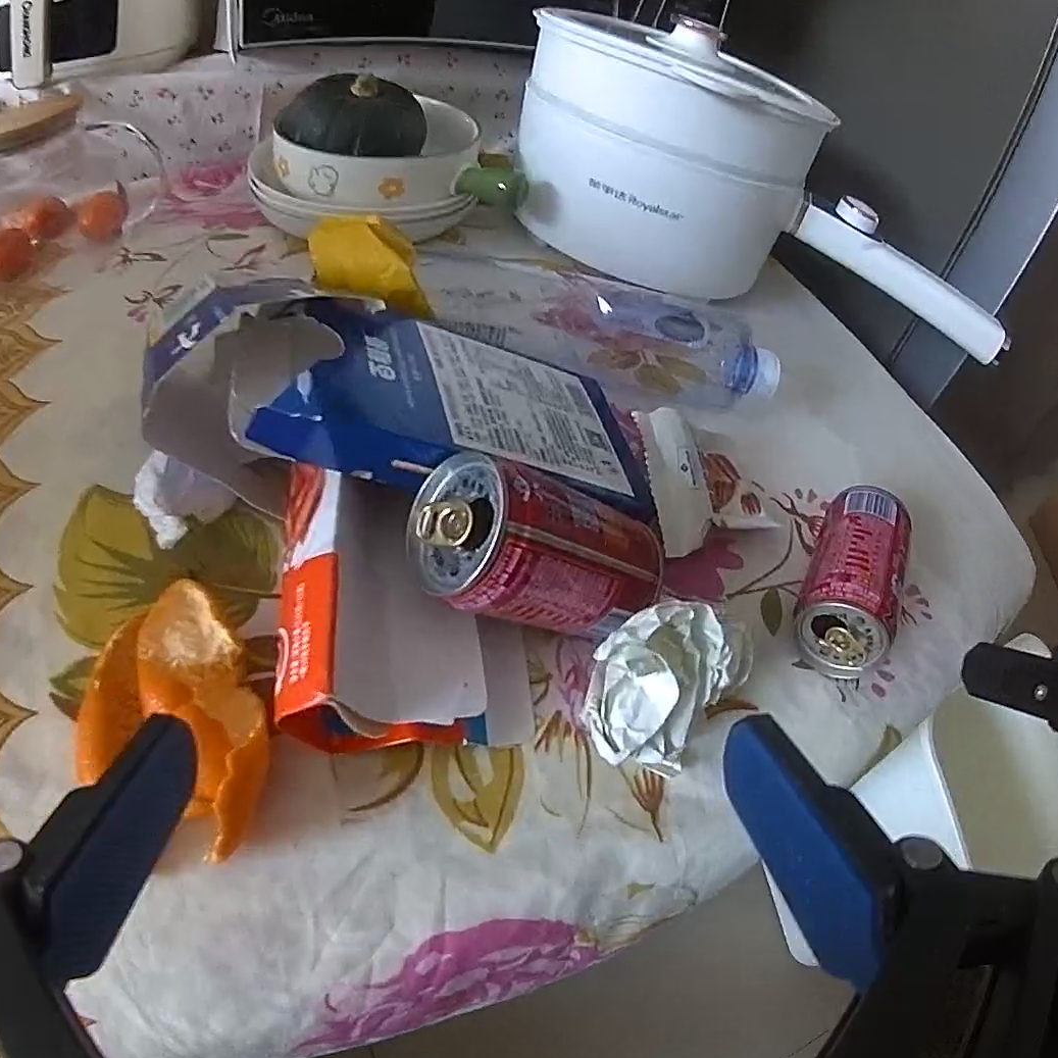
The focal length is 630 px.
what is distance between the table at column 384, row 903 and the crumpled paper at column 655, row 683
about 11.7 centimeters

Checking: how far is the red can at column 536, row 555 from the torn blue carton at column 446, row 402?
about 7.3 centimeters

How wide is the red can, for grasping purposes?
about 4.8 centimeters

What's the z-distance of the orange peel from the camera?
about 18.7 centimeters

